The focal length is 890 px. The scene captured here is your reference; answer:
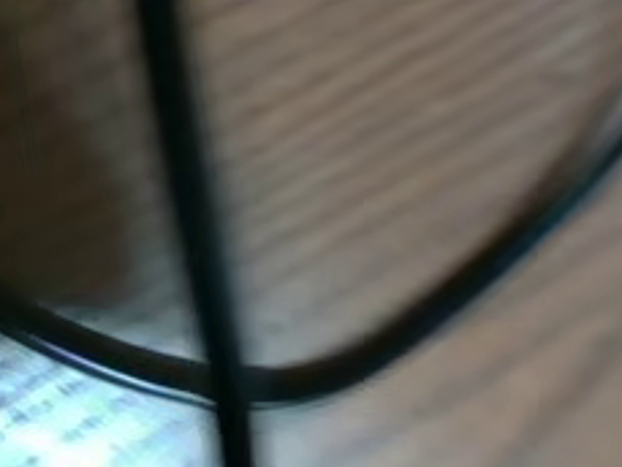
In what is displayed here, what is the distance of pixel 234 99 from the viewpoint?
0.390ft

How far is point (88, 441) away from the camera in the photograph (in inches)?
4.73

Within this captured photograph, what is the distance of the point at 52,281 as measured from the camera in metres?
0.111

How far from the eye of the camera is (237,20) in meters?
0.116

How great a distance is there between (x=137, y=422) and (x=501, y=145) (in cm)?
7.2

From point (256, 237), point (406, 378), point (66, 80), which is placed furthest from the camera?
point (406, 378)

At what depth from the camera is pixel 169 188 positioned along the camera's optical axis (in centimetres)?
11.7

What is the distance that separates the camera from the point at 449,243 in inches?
5.79

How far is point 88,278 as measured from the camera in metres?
0.114

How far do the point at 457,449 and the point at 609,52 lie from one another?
0.072m

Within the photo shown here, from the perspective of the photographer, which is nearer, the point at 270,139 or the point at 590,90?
the point at 270,139

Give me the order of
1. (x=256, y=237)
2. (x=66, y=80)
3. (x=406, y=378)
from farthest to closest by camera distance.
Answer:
1. (x=406, y=378)
2. (x=256, y=237)
3. (x=66, y=80)

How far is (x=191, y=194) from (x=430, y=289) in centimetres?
4.8

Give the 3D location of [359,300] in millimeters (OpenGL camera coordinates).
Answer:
(7, -11, -140)

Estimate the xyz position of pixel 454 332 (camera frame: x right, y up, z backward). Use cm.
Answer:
(2.4, -1.7, -15.3)

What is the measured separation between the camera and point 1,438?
113 mm

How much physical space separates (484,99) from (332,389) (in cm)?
5.1

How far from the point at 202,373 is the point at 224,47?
4.6 centimetres

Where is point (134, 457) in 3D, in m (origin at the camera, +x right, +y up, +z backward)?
(-0.026, -0.033, -0.125)

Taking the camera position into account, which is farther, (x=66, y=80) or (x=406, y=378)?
(x=406, y=378)

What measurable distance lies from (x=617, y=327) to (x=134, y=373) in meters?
0.099

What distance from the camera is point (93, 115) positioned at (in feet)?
0.356

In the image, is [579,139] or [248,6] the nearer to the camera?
[248,6]
